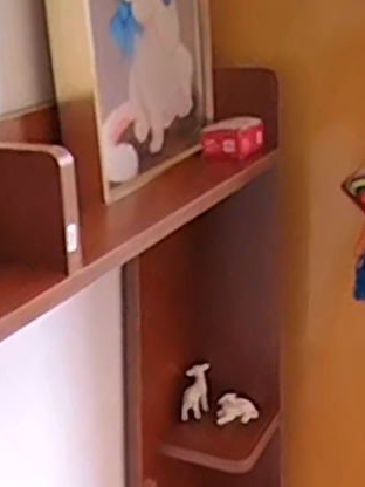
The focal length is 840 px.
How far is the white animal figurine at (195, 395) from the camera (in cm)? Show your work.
Opposite edges: (196, 363), (194, 419)
True size ~ 5.9 cm
Size in pixels = sqrt((196 - 194)**2 + (419 - 363)**2) = 56 px
Distance from the camera = focal length * true size / size in pixels = 840 * 5.9 / 56 = 88.5 cm
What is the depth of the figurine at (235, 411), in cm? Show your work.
Opposite edges: (216, 412), (259, 412)
True size ~ 4.5 cm
Size in pixels = 259 - 216 = 43 px
Distance from the camera = focal length * true size / size in pixels = 840 * 4.5 / 43 = 87.9 cm
